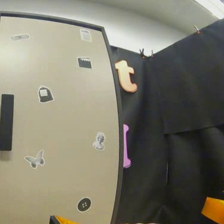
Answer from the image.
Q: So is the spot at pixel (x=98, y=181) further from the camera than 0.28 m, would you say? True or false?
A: true
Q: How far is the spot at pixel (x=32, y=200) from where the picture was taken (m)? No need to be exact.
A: 0.38 m
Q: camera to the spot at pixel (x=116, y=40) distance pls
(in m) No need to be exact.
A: 1.78 m
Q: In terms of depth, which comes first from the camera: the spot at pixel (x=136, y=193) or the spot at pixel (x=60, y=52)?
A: the spot at pixel (x=60, y=52)
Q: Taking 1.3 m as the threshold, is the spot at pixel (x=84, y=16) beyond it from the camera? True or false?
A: true
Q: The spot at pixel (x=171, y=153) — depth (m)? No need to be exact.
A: 1.29 m
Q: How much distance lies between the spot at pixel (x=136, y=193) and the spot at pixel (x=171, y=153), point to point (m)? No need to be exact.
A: 0.38 m
